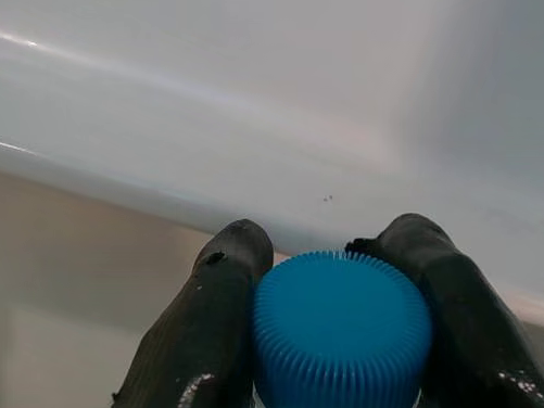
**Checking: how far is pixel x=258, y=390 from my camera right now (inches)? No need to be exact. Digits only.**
3

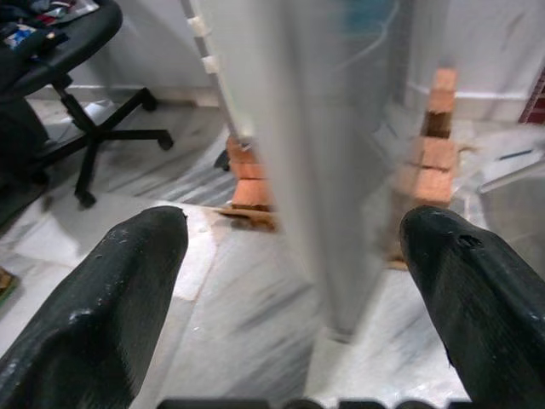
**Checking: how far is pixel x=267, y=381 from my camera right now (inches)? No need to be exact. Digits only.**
29

